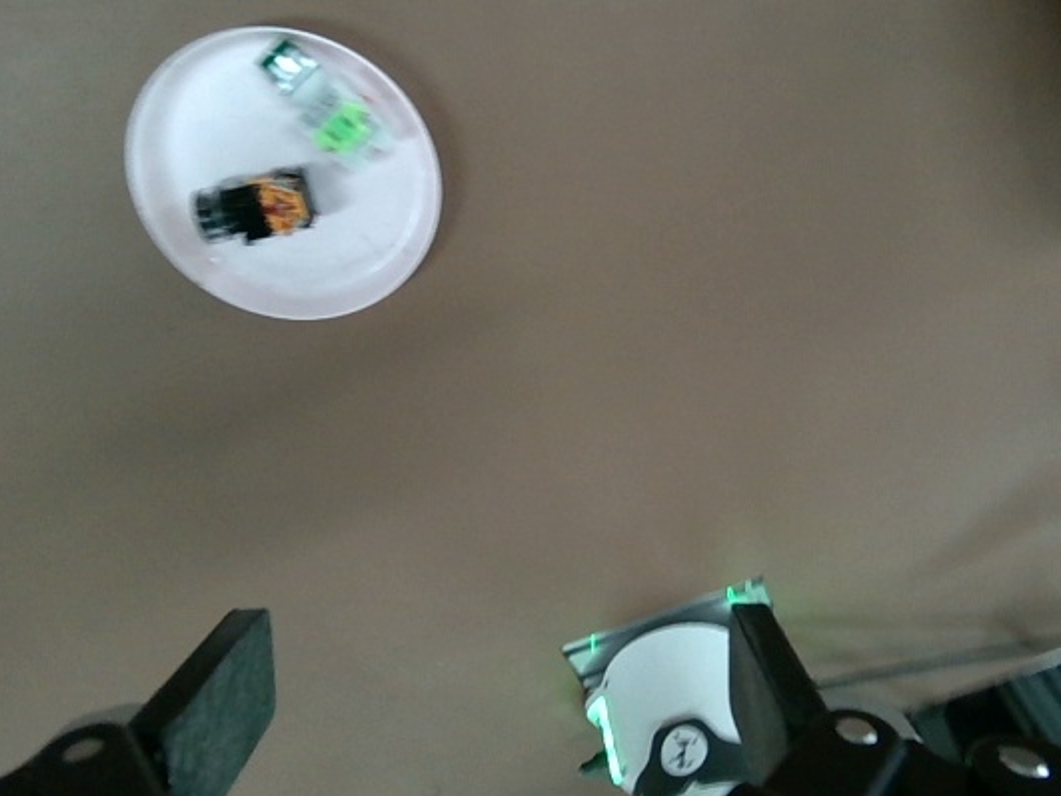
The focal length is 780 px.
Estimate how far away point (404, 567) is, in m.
0.644
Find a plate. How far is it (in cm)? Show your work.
Location: (210, 121)
Edge pixels: (126, 173), (440, 173)
Size in pixels = 440 - 126 = 314 px
True size ≈ 18.9 cm
Distance = focal length * true size / size in pixels = 780 * 18.9 / 314 = 46.9 cm
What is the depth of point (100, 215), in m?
0.493
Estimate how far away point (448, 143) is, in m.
0.487
